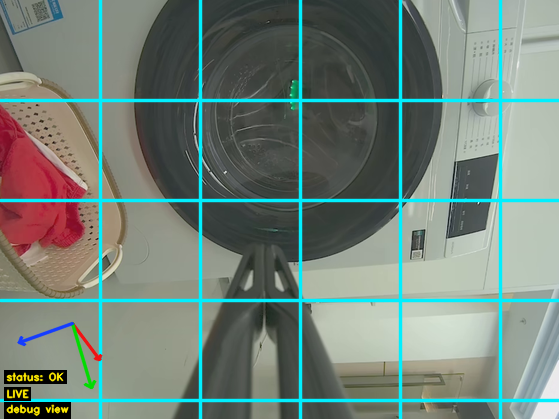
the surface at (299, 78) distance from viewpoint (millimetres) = 475
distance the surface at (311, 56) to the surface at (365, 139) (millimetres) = 152
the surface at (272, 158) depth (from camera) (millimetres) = 529
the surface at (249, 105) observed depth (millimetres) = 499
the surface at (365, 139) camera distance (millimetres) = 481
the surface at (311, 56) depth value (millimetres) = 455
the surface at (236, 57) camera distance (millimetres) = 456
